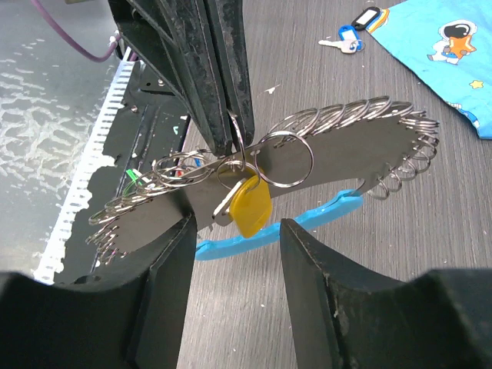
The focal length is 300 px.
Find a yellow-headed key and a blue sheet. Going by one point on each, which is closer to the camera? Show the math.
Yellow-headed key: at (250, 209), depth ≈ 12.3 cm
Blue sheet: at (440, 38), depth ≈ 39.7 cm
Comparison: 12.3 < 39.7
Closer to the camera: yellow-headed key
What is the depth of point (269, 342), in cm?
29.1
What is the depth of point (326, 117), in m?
0.111
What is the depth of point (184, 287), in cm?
11.9
